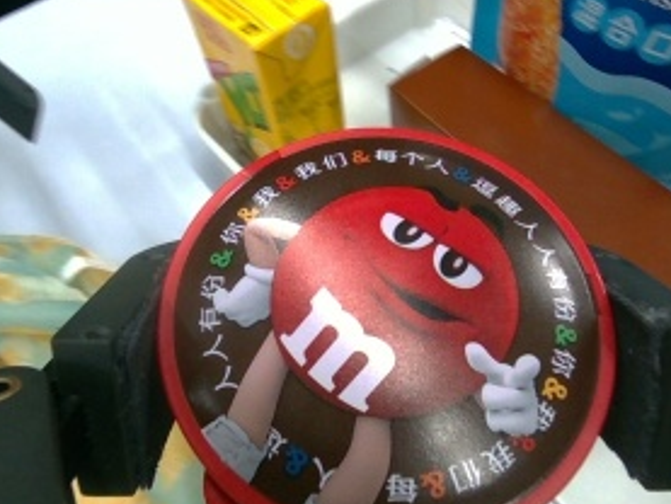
Point column 211, row 451 is at a depth of 6.9 cm.
Weighing point column 555, row 158 against point column 524, row 243 for camera distance, the nearer is point column 524, row 243.
The camera depth at point column 224, row 253 is 8.3 cm.
From the viewpoint of this photo, point column 347, row 391 is 7.4 cm away.
